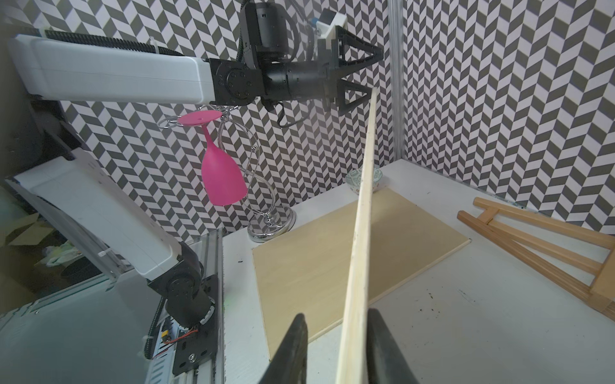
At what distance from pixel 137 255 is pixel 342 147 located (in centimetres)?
61.6

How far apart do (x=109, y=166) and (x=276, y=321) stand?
0.537m

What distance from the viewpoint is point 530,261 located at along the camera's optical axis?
388 millimetres

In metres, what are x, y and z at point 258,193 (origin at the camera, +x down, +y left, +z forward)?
(-0.009, 0.179, 0.696)

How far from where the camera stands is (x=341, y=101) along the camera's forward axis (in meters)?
0.394

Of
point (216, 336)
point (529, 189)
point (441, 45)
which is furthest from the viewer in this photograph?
point (441, 45)

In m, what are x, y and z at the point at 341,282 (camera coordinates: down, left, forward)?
(0.163, -0.056, 0.438)

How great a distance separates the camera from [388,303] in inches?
15.12

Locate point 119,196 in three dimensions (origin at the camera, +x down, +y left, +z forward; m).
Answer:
(0.001, 0.286, 0.315)

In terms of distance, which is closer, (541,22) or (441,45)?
(541,22)

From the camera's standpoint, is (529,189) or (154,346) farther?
(529,189)

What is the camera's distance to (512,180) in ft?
1.635

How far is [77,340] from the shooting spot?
0.449 metres

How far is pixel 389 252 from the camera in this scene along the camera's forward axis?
18.73 inches

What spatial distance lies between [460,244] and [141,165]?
0.783 metres

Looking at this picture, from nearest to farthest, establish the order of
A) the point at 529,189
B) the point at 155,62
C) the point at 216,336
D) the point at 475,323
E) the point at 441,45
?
the point at 155,62 < the point at 475,323 < the point at 216,336 < the point at 529,189 < the point at 441,45

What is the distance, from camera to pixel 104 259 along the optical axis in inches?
22.38

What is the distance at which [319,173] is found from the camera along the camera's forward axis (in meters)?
0.761

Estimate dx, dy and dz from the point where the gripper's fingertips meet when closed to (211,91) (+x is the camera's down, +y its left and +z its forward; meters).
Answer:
(-0.199, 0.161, 0.230)

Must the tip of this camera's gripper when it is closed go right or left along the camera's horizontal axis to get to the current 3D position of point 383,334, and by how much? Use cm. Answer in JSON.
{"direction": "right", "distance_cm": 1.9}

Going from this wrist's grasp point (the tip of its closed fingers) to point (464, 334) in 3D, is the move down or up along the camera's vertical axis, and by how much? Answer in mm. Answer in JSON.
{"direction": "down", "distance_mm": 143}

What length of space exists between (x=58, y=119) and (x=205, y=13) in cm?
36.9

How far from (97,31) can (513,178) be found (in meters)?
0.945

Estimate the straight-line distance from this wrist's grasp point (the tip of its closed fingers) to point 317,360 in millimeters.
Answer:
306

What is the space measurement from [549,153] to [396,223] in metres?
0.321

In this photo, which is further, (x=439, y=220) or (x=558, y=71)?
(x=439, y=220)

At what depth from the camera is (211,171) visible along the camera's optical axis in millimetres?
441
